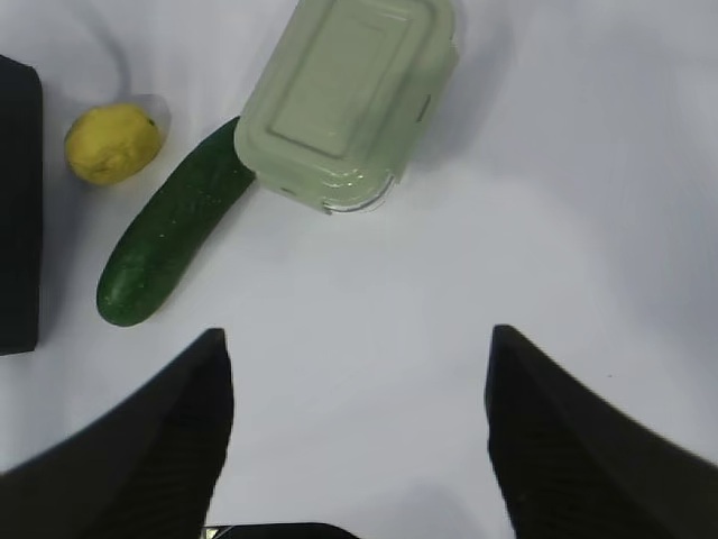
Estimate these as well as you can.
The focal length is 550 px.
What's the range from the camera to the lunch box located at [348, 97]? (Unit: centimetres) Answer: 31.1
How far is the surface at [688, 98] from the lunch box located at [348, 97]? (Unit: centimetres) Answer: 19.7
Depth estimate for the surface at [688, 98], please. (Unit: centimetres) Answer: 32.2
How distant is the surface at [309, 314] from the surface at [634, 183]? (Unit: centimetres) Answer: 20.8
Please tell me the depth of the surface at [249, 288] as seen from the camera. (Unit: centimetres) Answer: 36.5
Depth estimate for the surface at [634, 183], please. (Unit: centimetres) Answer: 31.8
What is the distance between the camera and the surface at [166, 20]? (Unit: centimetres) Answer: 43.9
How far back from the lens is the surface at [24, 292]? (Unit: centimetres) Answer: 38.8
